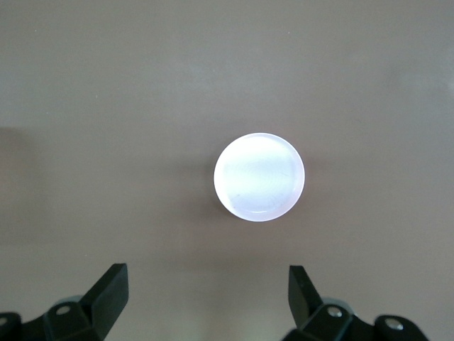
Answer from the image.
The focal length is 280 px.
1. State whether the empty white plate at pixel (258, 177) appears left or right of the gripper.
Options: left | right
right
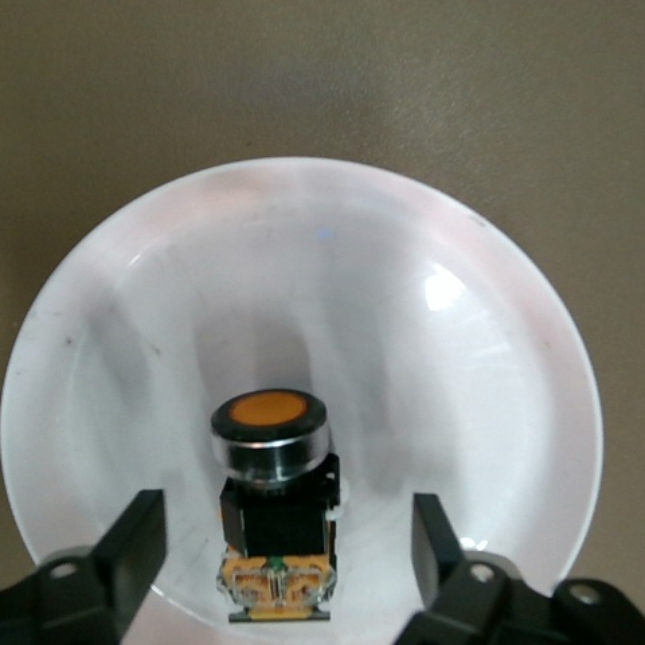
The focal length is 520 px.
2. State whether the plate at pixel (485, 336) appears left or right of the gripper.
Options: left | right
right
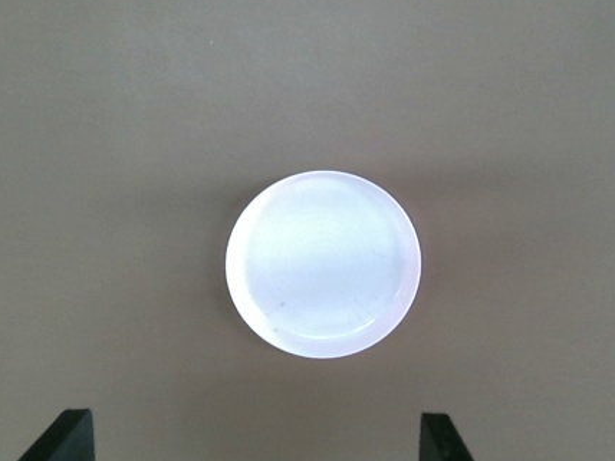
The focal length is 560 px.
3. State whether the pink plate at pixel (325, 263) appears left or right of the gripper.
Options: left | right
right
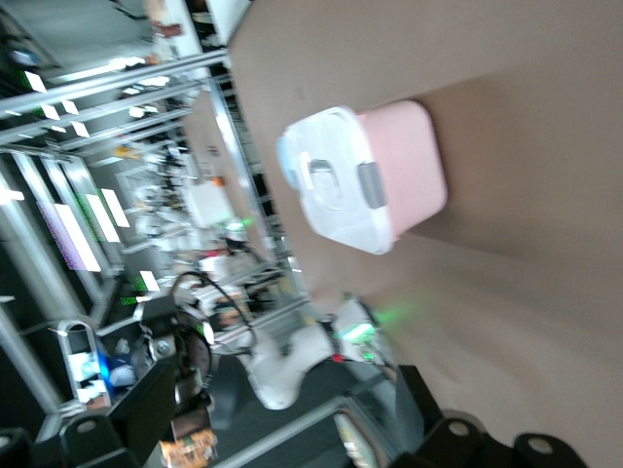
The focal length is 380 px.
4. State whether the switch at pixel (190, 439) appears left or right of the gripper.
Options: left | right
left
